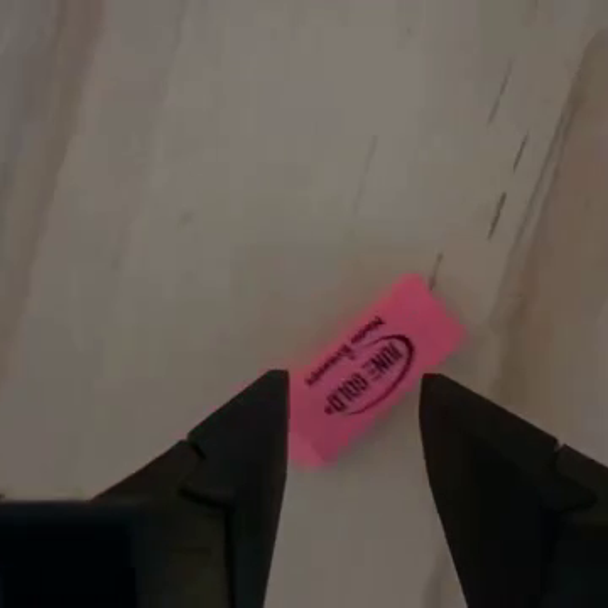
remaining end effector advance to the pink eraser? Tell me briefly.
Answer:
Approx. 17mm.
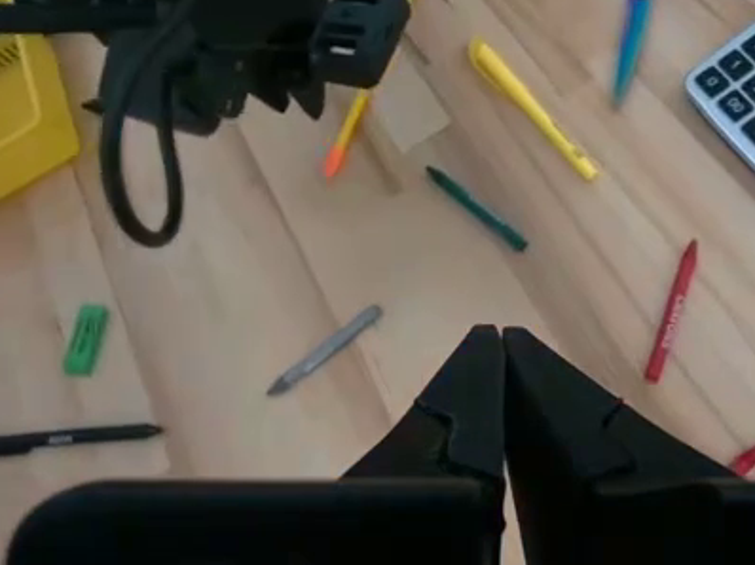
remaining end effector advance to the yellow pen? Tell me briefly.
Answer:
Approx. 320mm.
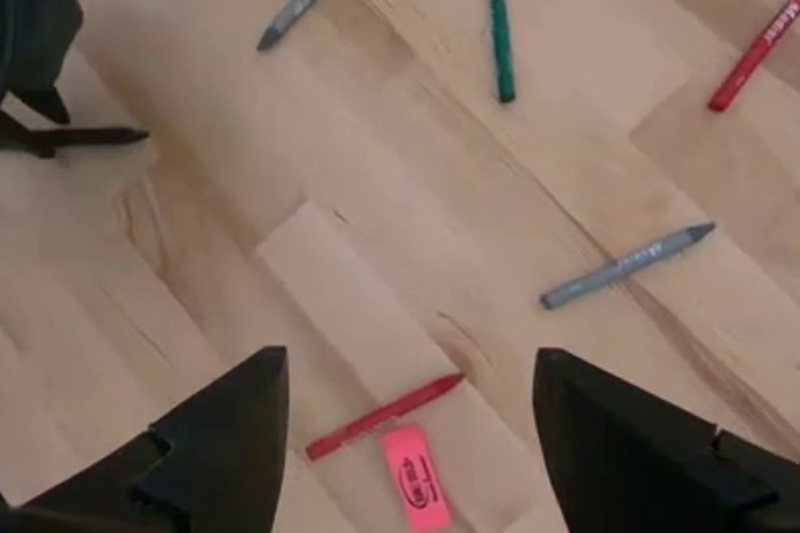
remaining end effector advance to the pink eraser? Tell me briefly.
Answer:
Approx. 166mm.
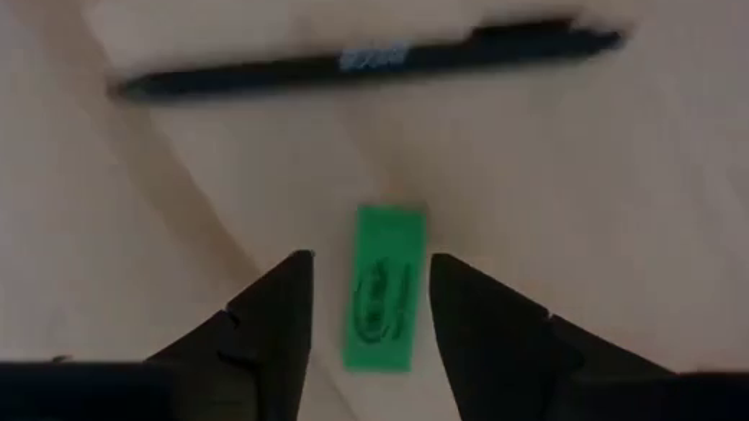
remaining end effector advance to the black pen? Tell me briefly.
Answer:
Approx. 40mm.
